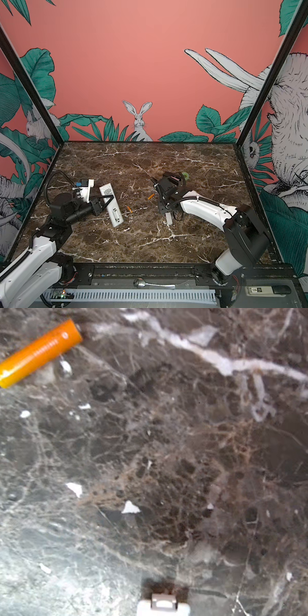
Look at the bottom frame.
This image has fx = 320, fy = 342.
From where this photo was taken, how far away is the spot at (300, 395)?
15.0cm.
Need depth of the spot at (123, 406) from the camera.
It's roughly 15.2cm from the lens.
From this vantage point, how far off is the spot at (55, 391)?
Around 15.2cm.
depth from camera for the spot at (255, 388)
Roughly 15.0cm from the viewpoint.
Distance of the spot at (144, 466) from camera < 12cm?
No.
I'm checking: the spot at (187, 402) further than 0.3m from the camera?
No.
